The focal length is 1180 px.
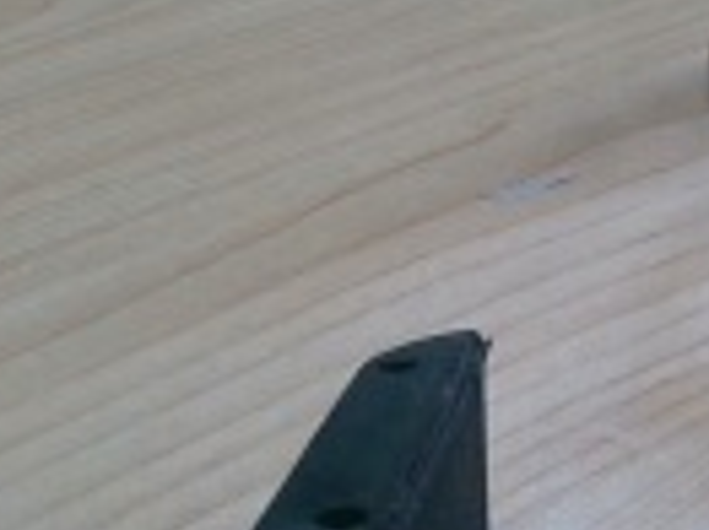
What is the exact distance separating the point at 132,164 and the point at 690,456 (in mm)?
115

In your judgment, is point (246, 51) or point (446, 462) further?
point (246, 51)

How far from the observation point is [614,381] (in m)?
0.179

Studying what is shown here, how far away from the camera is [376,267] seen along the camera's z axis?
0.662ft

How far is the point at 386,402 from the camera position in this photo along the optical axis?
0.091m

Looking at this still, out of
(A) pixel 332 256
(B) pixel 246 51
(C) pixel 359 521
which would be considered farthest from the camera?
(B) pixel 246 51

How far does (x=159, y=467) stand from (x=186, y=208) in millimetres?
59

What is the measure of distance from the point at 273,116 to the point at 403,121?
25mm

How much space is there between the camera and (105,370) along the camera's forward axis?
0.185 meters

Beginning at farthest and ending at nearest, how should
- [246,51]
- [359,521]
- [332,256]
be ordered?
[246,51] → [332,256] → [359,521]

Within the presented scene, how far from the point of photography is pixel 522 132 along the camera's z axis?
0.763 feet

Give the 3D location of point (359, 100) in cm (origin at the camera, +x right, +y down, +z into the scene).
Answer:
(0.2, -3.2, 24.2)

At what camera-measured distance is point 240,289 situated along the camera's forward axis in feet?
0.652

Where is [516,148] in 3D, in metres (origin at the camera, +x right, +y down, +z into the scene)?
(0.032, -0.023, 0.228)

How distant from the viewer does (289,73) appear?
0.249 m

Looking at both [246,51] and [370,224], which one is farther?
[246,51]

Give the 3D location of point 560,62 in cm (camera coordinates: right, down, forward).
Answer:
(4.4, -4.4, 25.3)

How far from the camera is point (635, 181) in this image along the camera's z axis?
0.220 metres

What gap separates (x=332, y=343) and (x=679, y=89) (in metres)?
0.103

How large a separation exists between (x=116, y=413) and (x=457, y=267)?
6.0cm

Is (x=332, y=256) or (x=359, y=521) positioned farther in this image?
(x=332, y=256)

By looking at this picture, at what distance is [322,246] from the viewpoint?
8.13 inches
